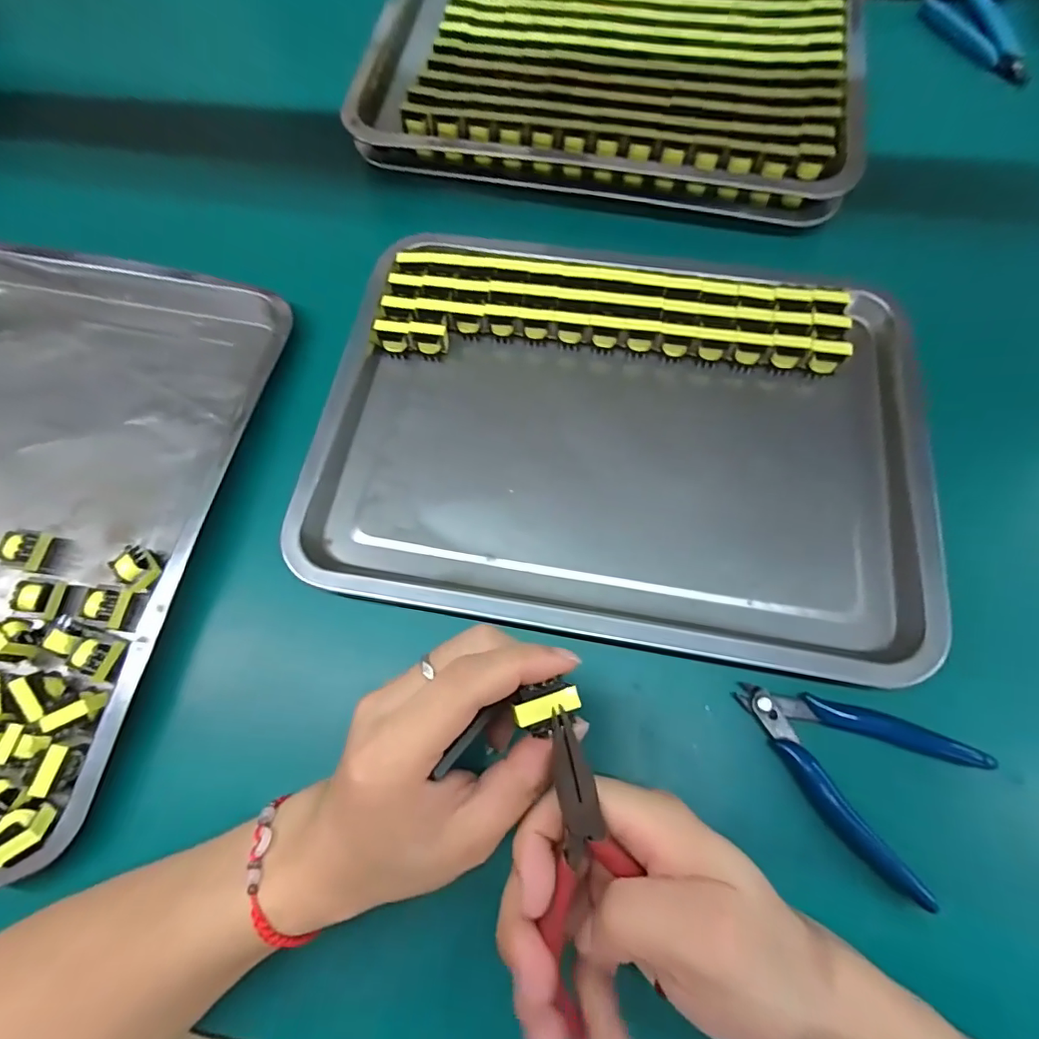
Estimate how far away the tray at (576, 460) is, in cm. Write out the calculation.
Opposite edges: (287, 507), (952, 615)
Physical span ≈ 45.0 cm
Apparent span = √((952 - 287)² + (615 - 507)²) = 674 px
Focal length ≈ 520 px
Distance = focal length · physical span / apparent span = 520 · 45.0 / 674 = 34.7 cm
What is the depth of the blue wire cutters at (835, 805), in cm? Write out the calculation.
Opposite edges: (740, 682), (937, 912)
Physical span ≈ 15.6 cm
Apparent span = √((937 - 740)² + (912 - 682)²) = 303 px
Distance = focal length · physical span / apparent span = 520 · 15.6 / 303 = 26.8 cm
